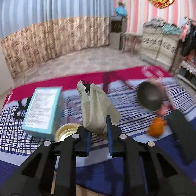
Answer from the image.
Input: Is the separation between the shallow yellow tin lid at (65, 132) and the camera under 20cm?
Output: Yes
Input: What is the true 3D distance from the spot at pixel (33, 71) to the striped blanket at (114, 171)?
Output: 203.6cm
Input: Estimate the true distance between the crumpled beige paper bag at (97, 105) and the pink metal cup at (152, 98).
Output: 17.0cm
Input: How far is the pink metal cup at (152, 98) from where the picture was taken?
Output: 20.4cm
